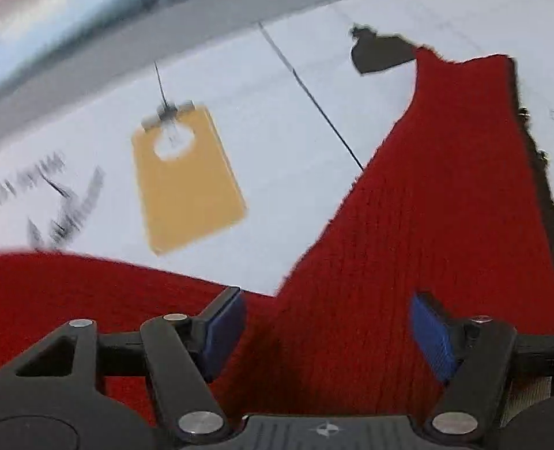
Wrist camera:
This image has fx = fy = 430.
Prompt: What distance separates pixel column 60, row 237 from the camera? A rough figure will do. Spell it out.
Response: Ten inches.

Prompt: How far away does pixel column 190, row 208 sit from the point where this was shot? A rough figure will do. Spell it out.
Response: Ten inches.

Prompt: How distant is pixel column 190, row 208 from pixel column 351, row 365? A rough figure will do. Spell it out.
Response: Six inches.

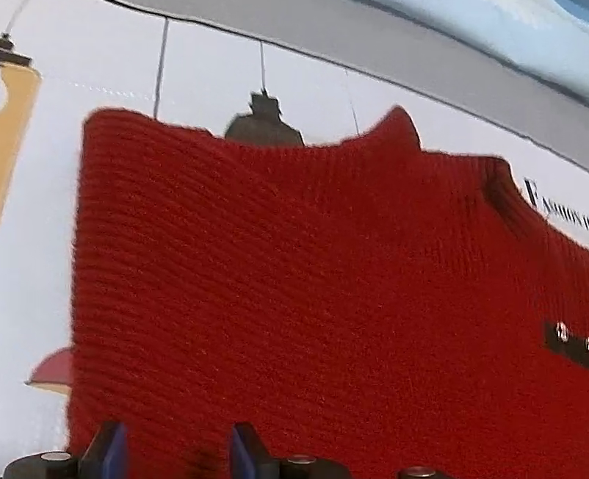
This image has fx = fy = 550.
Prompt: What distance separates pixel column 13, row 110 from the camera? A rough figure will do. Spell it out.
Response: Ten inches.

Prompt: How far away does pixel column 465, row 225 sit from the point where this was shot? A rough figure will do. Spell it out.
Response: Thirteen inches.

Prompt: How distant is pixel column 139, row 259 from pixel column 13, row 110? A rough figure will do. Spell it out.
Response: Five inches.

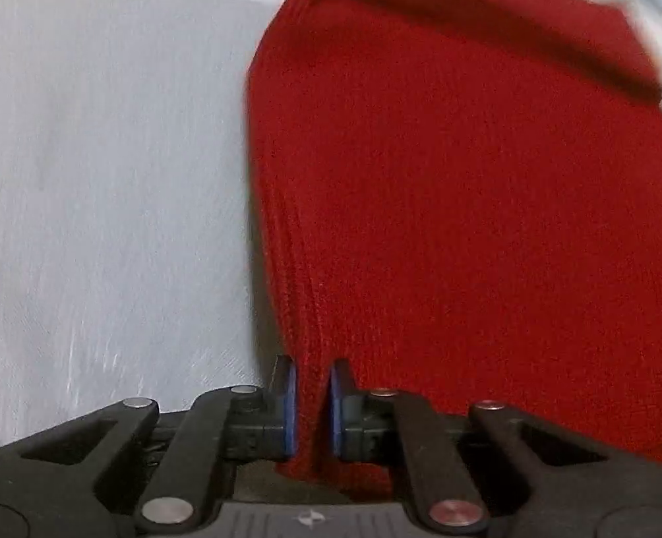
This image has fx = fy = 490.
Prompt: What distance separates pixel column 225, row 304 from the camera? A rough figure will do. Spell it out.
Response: Nine inches.

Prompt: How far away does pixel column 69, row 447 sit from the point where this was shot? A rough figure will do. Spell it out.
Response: Three inches.

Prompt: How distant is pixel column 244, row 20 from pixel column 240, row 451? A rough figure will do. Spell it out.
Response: Twelve inches.

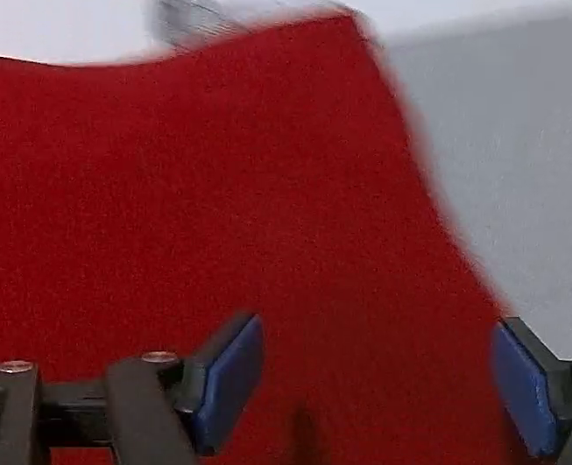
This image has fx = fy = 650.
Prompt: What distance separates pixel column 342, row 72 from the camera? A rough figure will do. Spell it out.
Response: Thirteen inches.

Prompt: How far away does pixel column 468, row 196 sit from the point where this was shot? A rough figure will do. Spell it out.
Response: Eleven inches.

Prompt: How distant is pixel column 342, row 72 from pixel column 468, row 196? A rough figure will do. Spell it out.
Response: Four inches.

